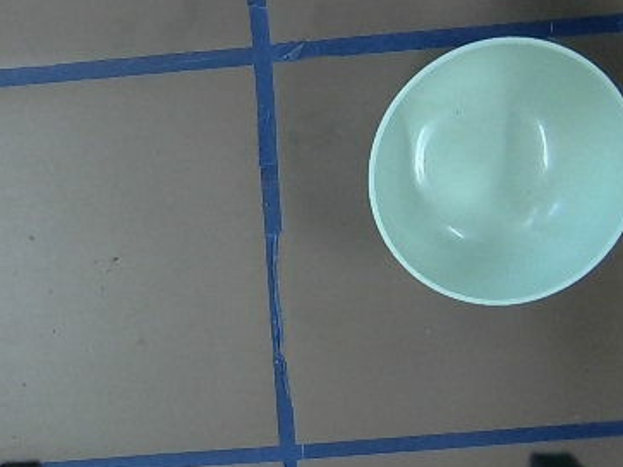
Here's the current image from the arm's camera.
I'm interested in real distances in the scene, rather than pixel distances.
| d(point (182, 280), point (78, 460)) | 13.3 centimeters |
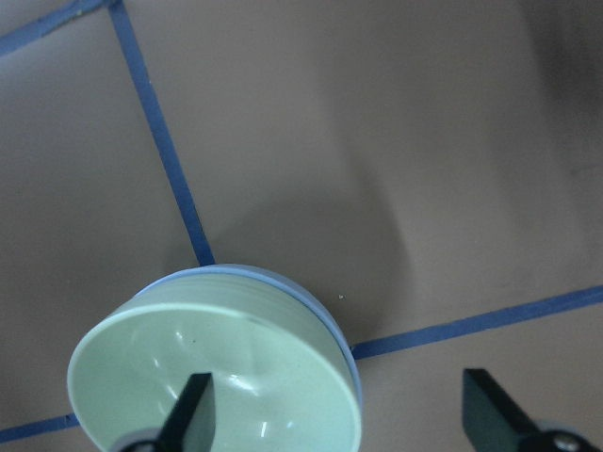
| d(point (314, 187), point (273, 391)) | 11.8 centimeters |
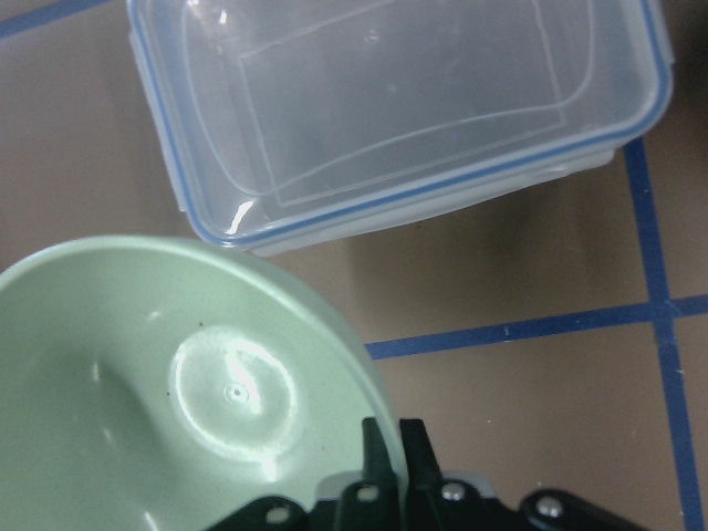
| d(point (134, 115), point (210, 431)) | 21.4 centimeters |
